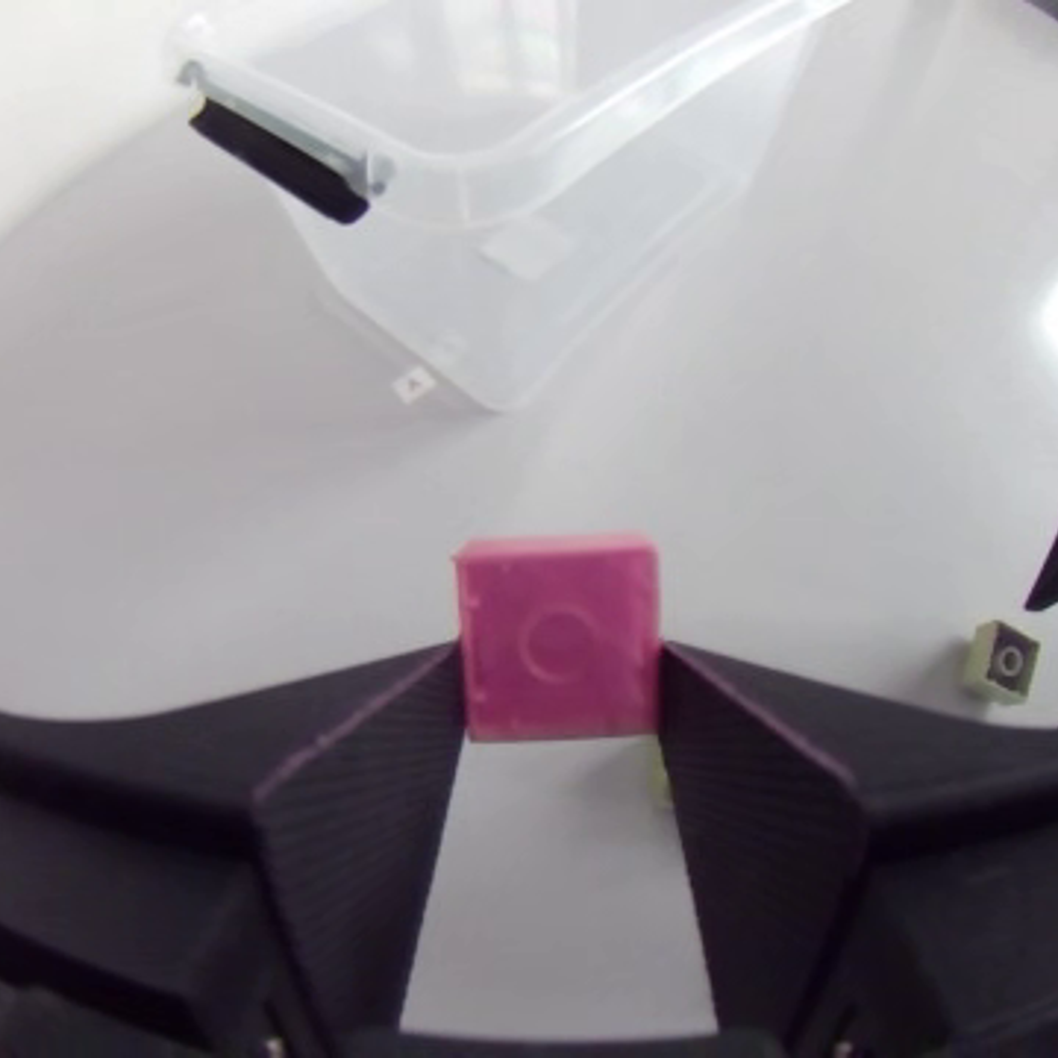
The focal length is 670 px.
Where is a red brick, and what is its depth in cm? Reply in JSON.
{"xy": [562, 636], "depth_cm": 10.1}
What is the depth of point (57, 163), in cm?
39.0
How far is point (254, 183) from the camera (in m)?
0.39
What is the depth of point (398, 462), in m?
0.31
